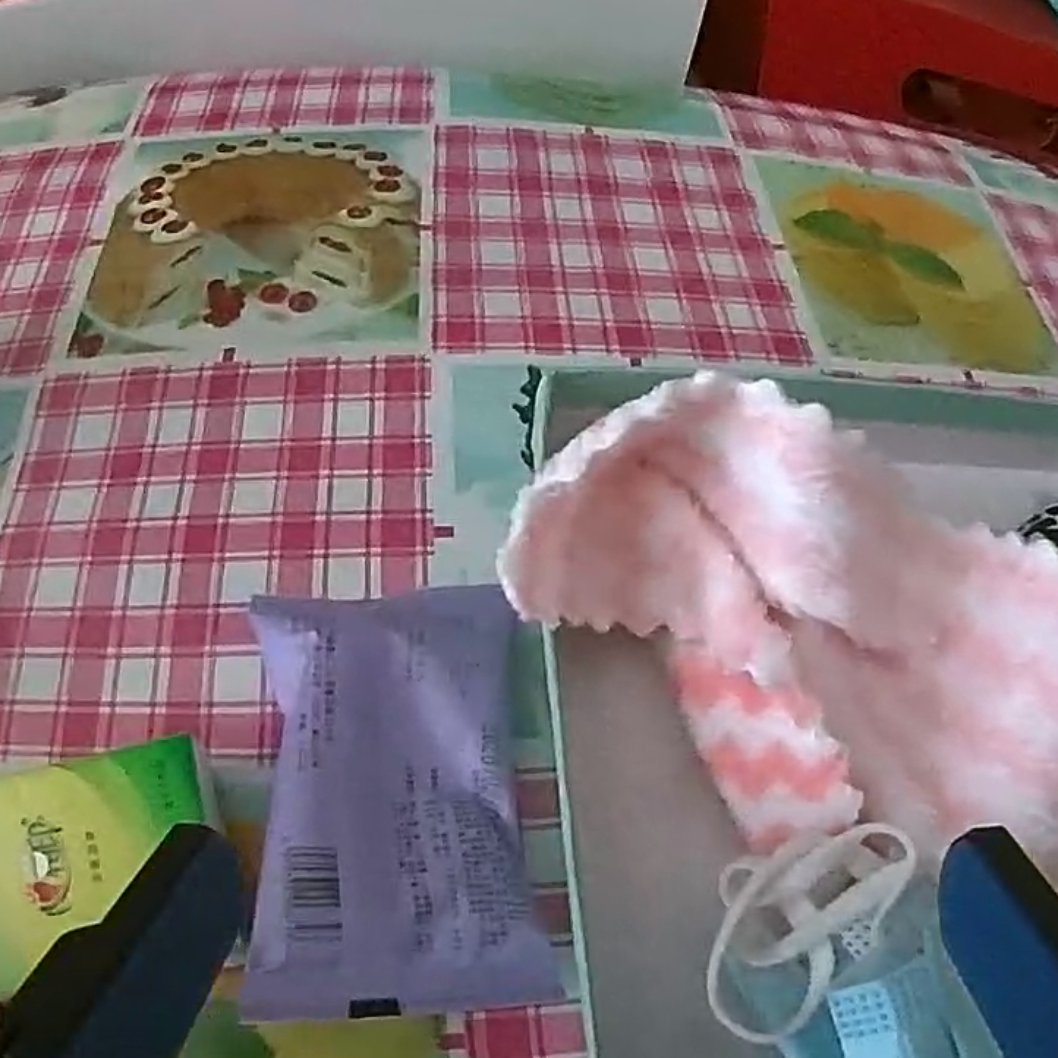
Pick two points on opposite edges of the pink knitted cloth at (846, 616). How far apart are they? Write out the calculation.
True size ≈ 7.6 cm
Opposite edges: (733, 812), (913, 501)
Size in the image = sqrt((913 - 733)^2 + (812 - 501)^2) = 359 px
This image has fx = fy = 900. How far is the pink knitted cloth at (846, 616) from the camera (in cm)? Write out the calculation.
Distance = focal length * true size / size in the image = 900 * 7.6 / 359 = 19.1 cm
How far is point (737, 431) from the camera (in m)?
0.171
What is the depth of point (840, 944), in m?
0.167
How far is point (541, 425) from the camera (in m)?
0.212
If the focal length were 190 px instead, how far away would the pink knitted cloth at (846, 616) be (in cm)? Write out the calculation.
Distance = focal length * true size / size in the image = 190 * 7.6 / 359 = 4.0 cm
